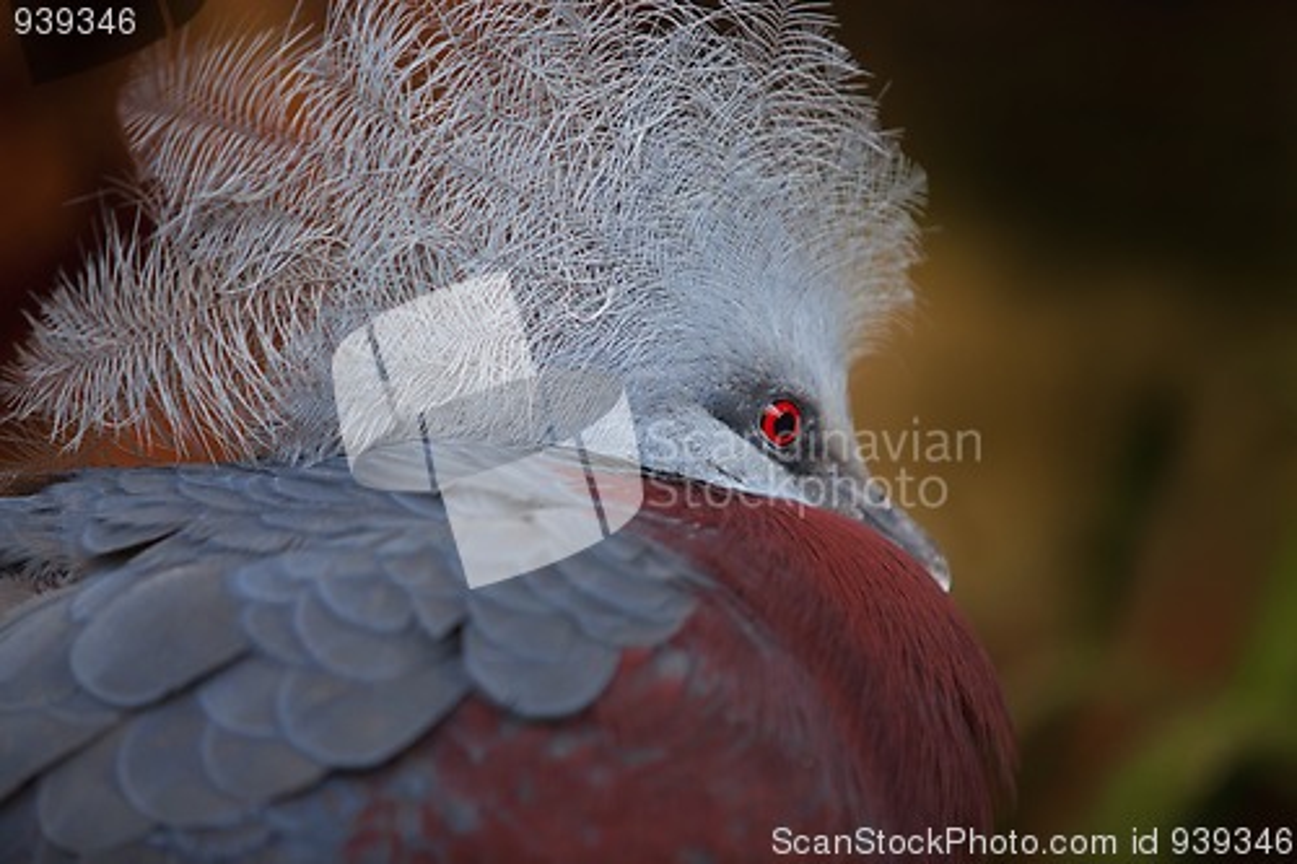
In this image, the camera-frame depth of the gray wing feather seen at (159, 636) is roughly 51.8 cm.
